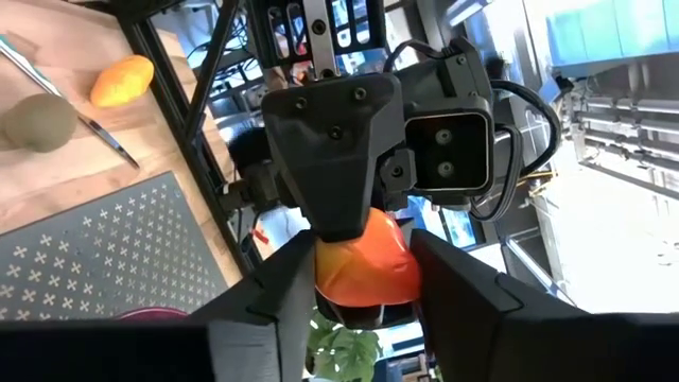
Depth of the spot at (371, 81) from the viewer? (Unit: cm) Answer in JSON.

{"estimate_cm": 14.8}

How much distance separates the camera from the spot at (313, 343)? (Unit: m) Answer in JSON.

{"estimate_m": 0.578}

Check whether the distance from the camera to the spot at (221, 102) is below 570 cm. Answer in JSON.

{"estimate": true}

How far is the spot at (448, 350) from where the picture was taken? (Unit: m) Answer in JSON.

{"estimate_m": 0.079}

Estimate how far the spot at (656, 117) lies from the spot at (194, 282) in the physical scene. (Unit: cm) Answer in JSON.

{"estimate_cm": 324.1}

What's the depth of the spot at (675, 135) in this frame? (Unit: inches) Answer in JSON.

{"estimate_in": 92.6}

